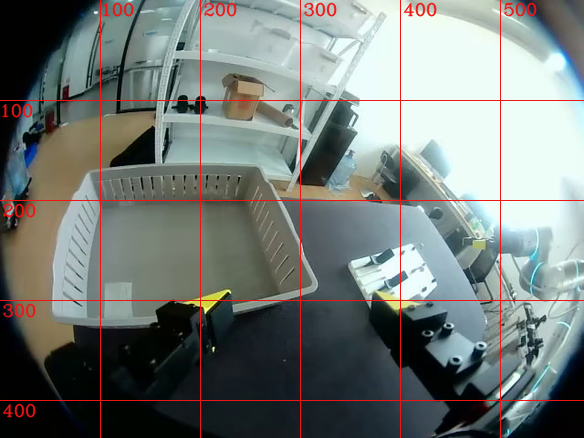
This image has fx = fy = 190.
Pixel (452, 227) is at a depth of one hundred ninety-one centimetres.
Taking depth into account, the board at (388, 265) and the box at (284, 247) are twenty-eight centimetres apart.
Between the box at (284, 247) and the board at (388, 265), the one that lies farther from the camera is the board.
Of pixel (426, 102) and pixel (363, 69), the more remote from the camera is pixel (426, 102).
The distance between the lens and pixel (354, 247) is forty-one centimetres.
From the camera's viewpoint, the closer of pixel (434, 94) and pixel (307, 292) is pixel (307, 292).
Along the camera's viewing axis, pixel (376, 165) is two hundred sixty centimetres out.
